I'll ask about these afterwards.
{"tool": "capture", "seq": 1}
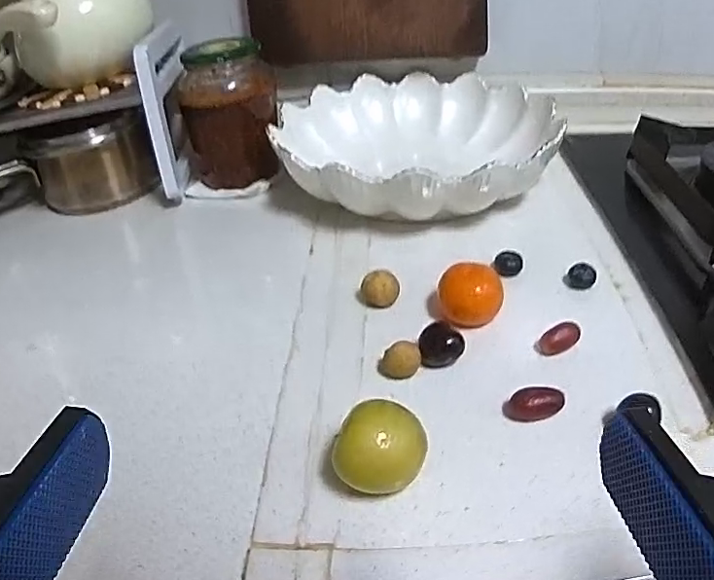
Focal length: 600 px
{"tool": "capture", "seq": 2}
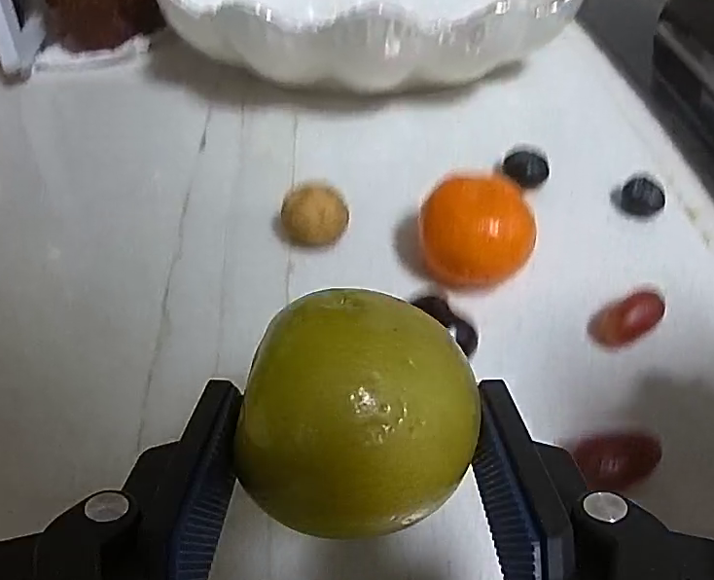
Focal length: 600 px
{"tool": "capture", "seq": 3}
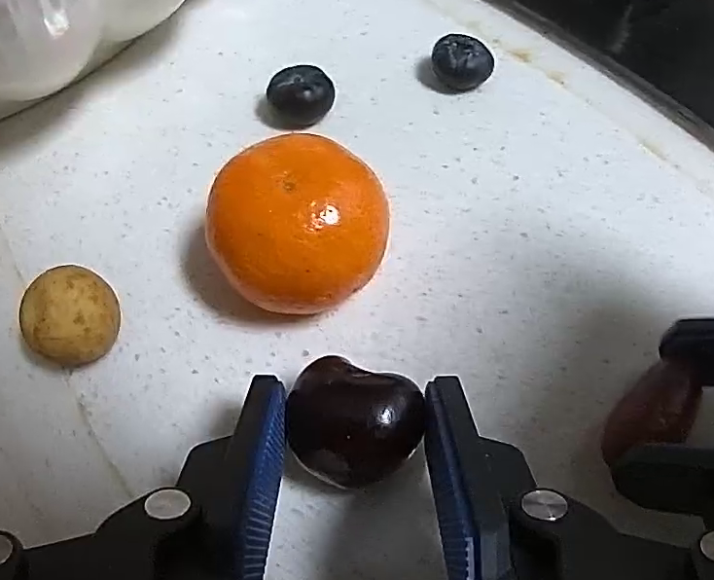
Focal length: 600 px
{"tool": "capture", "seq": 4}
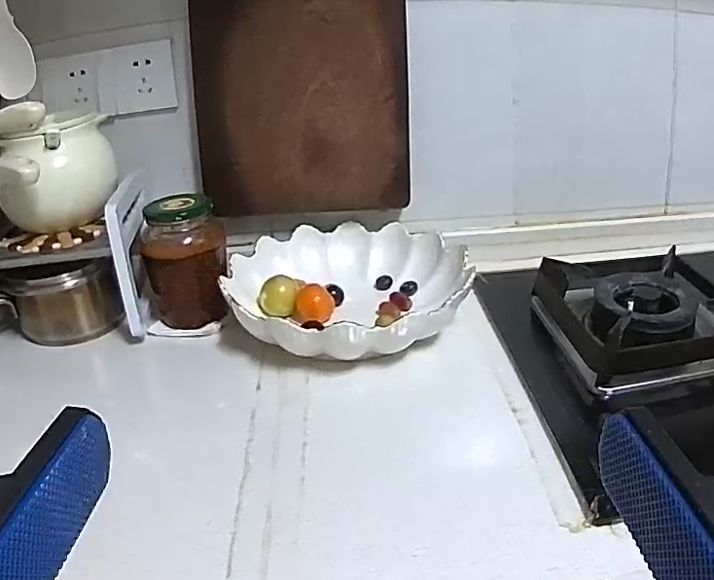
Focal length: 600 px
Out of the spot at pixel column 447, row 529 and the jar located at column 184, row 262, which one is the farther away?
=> The jar located at column 184, row 262
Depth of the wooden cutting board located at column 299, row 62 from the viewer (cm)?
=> 69.4 cm
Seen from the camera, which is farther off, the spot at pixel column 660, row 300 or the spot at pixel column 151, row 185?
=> The spot at pixel column 151, row 185
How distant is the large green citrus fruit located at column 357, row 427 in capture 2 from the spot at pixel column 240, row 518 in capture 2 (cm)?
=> 10.3 cm
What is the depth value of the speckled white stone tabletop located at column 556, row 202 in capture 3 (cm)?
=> 17.2 cm
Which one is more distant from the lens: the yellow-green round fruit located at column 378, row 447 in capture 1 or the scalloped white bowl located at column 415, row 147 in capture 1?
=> The scalloped white bowl
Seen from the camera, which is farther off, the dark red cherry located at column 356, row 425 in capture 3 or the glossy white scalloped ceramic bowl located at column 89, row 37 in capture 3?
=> The glossy white scalloped ceramic bowl
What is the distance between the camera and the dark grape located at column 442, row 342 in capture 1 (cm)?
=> 36.6 cm
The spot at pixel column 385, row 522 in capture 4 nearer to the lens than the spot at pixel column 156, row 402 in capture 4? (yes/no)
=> Yes
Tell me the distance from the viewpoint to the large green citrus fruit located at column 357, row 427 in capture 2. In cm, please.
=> 9.0 cm
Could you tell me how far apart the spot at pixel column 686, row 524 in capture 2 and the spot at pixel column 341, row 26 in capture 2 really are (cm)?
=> 23.9 cm
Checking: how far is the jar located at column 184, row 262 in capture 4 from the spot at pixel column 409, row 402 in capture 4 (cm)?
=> 29.5 cm
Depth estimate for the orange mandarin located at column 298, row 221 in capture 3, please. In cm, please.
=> 13.3 cm
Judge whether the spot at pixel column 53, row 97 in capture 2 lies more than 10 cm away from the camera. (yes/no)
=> Yes
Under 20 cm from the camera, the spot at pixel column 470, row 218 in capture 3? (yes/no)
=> Yes
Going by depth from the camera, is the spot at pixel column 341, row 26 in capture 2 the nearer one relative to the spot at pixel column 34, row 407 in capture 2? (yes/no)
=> No
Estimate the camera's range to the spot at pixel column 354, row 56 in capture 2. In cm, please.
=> 26.5 cm
